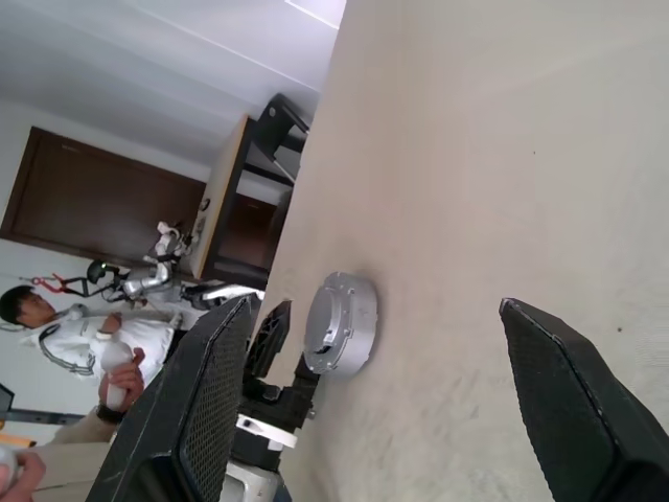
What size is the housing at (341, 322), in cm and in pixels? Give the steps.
True span ≈ 8.8 cm
Edges: (333, 377), (350, 274)
Span in pixels = sqrt((350 - 333)^2 + (377 - 274)^2) = 104 px
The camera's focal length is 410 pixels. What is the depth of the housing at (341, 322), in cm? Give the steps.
Depth = focal length * true span / span in pixels = 410 * 8.8 / 104 = 34.7 cm
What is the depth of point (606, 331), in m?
0.175
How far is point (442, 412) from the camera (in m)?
0.245
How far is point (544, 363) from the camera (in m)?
0.084
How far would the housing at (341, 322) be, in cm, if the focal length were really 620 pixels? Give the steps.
Depth = focal length * true span / span in pixels = 620 * 8.8 / 104 = 52.5 cm
